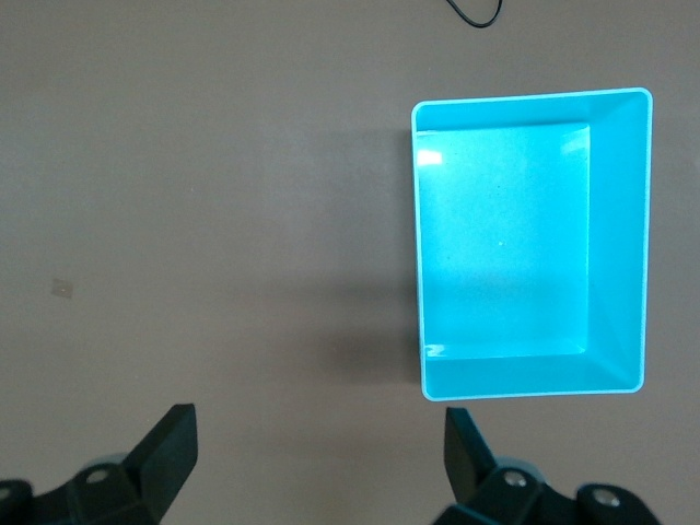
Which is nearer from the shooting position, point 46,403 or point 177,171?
point 177,171

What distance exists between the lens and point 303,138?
1.757 feet

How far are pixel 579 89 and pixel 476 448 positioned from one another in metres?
0.538

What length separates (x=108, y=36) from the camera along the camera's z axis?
20.86 inches

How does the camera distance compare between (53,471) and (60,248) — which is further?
(53,471)

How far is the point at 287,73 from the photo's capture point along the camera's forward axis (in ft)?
1.730

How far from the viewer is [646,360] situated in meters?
0.551

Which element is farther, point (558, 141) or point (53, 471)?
point (53, 471)

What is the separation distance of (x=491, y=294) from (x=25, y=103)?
653 mm

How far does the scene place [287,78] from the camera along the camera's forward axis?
52.8 cm

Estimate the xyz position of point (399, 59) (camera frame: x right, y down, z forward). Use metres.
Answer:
(0.058, -0.253, 0.521)

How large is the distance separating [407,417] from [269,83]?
0.471 m

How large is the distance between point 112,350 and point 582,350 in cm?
63.2

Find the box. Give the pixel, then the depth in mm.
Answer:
(615,235), 480 mm

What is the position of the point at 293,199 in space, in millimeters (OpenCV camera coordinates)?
(-76, -83, 545)

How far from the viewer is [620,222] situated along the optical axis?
0.470 meters

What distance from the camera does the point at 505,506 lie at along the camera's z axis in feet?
0.312

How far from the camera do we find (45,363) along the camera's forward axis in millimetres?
583
